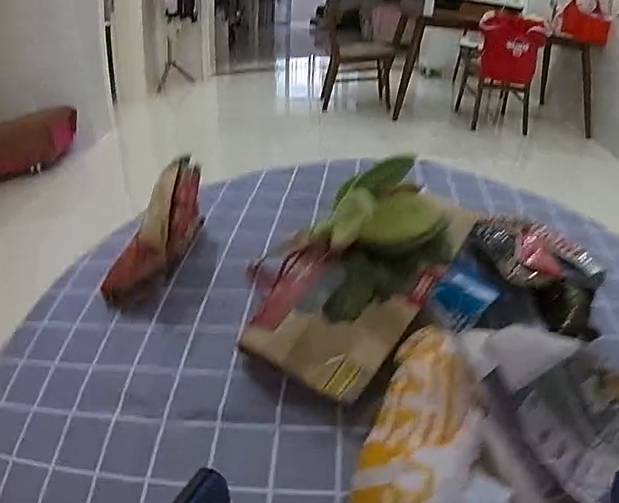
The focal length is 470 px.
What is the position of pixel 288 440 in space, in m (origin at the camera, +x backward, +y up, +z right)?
(-0.229, -0.096, -0.013)

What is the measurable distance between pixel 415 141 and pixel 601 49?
1572 millimetres

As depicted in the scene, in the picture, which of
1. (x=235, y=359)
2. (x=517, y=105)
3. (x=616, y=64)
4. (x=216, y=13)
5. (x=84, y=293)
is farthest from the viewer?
(x=216, y=13)

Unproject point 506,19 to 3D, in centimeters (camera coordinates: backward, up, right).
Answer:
(-232.1, 140.7, 103.5)

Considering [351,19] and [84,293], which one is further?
[351,19]

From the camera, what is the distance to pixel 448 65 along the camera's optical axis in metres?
3.921

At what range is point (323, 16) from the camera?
15.534 ft

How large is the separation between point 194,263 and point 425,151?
2.222 m

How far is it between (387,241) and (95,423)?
206mm

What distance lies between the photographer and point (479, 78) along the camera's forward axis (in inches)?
102.94

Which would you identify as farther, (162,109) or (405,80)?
(162,109)

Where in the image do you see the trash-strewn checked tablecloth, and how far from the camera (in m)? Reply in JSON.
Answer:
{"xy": [112, 378], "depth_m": 0.274}

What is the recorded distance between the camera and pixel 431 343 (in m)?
0.217

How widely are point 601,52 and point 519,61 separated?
2.554 feet

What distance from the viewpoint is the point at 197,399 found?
256 millimetres

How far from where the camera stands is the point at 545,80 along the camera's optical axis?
3.332 meters

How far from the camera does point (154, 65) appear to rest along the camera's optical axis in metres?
3.917

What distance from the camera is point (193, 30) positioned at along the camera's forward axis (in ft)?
12.901
